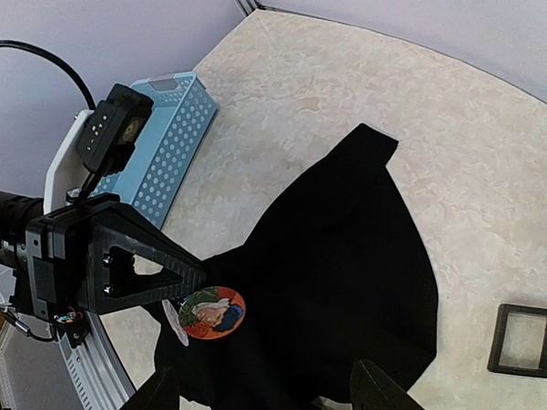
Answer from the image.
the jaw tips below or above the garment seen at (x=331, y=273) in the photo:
below
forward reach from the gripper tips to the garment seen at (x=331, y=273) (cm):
20.5
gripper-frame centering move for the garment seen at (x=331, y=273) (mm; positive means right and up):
(78, -100)
